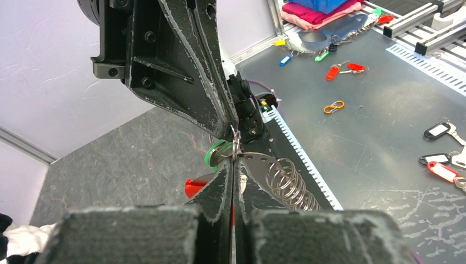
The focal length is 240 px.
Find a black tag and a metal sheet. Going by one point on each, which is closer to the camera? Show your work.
Black tag: at (440, 158), depth ≈ 42.1 cm
Metal sheet: at (364, 144), depth ≈ 49.6 cm
Compare the depths: 42.1 < 49.6
Closer to the camera: black tag
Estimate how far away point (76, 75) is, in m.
0.770
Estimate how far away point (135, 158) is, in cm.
74.1
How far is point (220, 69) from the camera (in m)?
0.140
